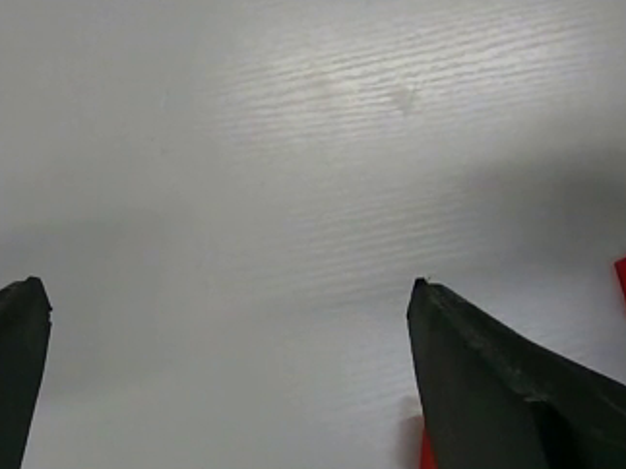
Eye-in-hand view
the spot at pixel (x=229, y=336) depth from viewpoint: 33 cm
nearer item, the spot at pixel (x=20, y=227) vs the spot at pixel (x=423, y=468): The spot at pixel (x=20, y=227)
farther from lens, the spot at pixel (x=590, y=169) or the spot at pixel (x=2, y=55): The spot at pixel (x=590, y=169)
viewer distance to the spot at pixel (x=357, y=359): 34 cm
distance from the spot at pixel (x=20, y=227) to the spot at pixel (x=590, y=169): 25 cm
